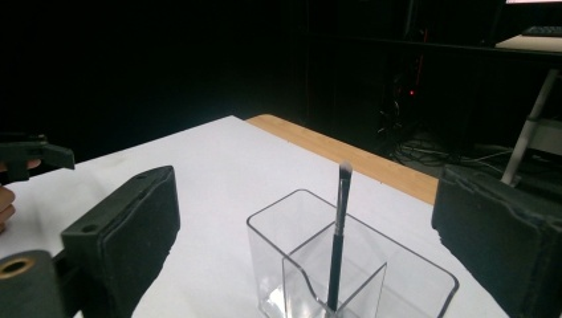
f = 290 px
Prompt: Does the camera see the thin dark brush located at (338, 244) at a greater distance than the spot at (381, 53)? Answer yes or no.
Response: no

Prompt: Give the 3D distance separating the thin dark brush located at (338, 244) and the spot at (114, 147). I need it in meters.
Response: Just about 0.834 m.

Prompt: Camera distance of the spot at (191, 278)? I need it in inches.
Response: Roughly 11.4 in.

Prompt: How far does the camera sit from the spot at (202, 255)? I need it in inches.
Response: I'd say 12.4 in.

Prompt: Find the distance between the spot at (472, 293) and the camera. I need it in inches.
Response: It's 10.3 in away.

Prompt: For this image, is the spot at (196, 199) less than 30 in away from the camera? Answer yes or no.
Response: yes

